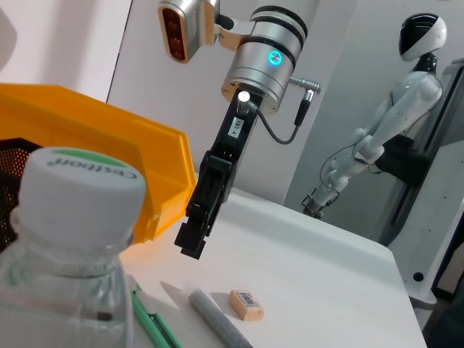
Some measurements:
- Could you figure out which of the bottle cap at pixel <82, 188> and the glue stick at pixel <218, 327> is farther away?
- the glue stick
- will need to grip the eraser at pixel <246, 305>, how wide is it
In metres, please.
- around 0.022 m
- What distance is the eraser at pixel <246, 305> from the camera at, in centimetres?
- around 41.4 cm
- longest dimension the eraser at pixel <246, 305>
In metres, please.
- around 0.036 m
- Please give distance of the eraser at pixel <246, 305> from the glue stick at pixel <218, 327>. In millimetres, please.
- around 46 mm
